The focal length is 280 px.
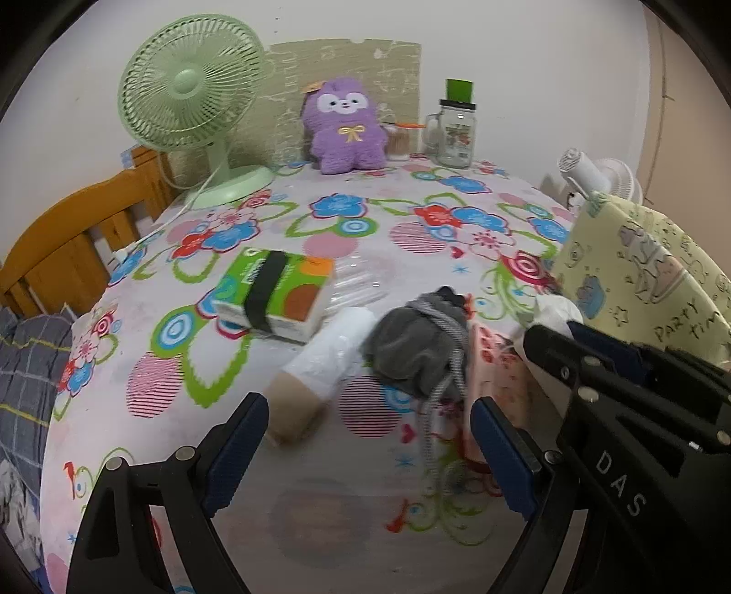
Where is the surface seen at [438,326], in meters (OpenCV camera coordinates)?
(0.037, 0.004, 0.144)

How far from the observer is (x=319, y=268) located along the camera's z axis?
0.573ft

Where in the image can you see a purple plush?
(347, 128)

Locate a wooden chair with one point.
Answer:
[69,238]

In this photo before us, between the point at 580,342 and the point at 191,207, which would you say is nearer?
the point at 580,342

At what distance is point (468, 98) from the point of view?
37.6 cm

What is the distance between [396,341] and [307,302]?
57mm

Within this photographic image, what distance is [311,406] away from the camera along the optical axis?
0.447 ft

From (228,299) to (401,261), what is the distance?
0.147 meters

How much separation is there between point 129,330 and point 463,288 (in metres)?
0.296

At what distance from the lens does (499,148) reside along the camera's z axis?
23.15 inches

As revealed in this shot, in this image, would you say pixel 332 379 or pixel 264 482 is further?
pixel 332 379

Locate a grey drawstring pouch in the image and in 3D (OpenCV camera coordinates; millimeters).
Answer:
(416, 347), at (24, 14, 140)

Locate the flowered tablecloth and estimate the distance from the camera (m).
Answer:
(366, 503), 0.110 m

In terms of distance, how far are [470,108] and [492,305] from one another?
0.432 m

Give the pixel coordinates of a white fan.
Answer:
(594,174)

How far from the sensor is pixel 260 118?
430 millimetres

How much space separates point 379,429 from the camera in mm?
138

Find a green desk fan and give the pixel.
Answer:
[192,92]

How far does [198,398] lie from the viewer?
147mm

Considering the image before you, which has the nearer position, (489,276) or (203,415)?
(203,415)

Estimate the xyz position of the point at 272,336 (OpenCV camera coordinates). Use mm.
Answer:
(-66, 12, 183)

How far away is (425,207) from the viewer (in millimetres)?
325
